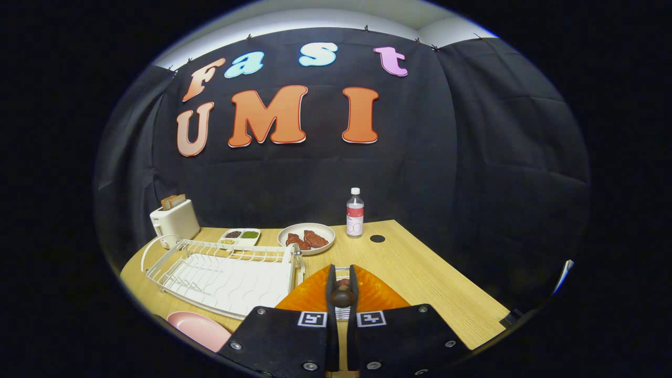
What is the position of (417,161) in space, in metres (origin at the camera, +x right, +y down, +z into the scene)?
(0.351, -0.180, 0.719)

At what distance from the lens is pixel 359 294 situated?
0.09 m

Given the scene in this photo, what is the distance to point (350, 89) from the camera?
1.970 ft

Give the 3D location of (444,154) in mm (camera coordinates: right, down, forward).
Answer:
(506, -233, 706)

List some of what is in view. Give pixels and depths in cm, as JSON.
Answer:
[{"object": "round-ended spoon", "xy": [342, 297], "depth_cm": 8.3}, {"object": "ribbed orange plate", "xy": [310, 296], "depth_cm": 8.7}]

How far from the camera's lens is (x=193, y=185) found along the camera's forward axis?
61.1 cm

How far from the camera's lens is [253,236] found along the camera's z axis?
0.54 m

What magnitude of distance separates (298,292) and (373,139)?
2.281 ft

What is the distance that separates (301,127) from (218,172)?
16.84 inches

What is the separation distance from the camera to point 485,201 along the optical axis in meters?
0.52

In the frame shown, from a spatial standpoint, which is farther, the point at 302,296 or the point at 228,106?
the point at 228,106

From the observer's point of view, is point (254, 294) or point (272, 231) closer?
point (254, 294)

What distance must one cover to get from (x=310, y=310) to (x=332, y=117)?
70.6 cm

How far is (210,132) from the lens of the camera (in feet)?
1.83

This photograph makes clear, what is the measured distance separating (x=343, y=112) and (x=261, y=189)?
49.8 centimetres

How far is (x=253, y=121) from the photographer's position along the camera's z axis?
58.3 cm

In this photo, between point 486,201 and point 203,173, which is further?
point 203,173

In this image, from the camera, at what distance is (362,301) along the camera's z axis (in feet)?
0.27
